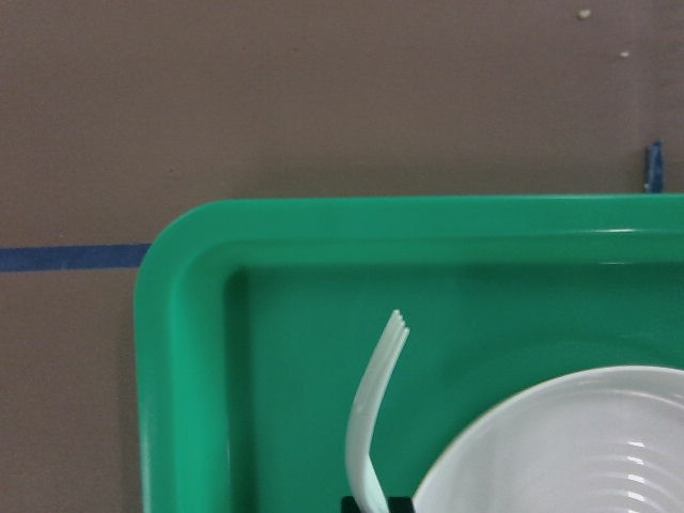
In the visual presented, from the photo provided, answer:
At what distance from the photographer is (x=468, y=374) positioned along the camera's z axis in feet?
0.669

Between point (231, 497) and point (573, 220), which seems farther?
point (231, 497)

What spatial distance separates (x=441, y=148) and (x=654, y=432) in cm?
14.0

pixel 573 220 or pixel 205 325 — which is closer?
pixel 573 220

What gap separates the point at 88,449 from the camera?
0.207 meters

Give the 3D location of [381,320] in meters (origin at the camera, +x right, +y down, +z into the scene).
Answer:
(0.016, 0.025, 0.203)

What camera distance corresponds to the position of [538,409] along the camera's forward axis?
19.0 cm

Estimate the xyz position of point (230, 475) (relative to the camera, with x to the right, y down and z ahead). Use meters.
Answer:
(-0.045, 0.088, 0.201)

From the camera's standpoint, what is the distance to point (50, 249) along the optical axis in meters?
0.205

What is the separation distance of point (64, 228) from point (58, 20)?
85 mm

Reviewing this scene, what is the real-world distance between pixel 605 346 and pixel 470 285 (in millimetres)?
61

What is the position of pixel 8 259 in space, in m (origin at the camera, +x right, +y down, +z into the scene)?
(-0.138, 0.000, 0.205)

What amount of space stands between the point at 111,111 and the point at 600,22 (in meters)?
0.204

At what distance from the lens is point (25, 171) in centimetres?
20.4

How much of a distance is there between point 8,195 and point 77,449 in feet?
0.359

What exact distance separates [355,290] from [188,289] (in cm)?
6.5

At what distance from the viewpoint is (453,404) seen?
0.670ft

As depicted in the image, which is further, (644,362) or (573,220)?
(644,362)

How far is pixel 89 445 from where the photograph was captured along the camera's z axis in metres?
0.207

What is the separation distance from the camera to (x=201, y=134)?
0.668 ft

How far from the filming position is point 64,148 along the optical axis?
0.667 feet
